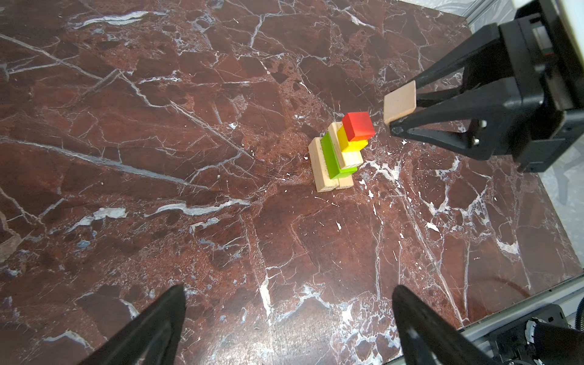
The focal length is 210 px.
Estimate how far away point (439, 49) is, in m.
0.546
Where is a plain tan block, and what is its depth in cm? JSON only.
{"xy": [349, 160], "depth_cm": 26.9}
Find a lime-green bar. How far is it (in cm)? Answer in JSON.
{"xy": [335, 172], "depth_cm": 29.0}
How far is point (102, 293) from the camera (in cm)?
22.0
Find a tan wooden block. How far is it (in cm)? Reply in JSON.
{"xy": [400, 99], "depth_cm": 18.4}
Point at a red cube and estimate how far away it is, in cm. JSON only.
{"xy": [357, 124], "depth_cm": 24.6}
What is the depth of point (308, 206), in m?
0.315
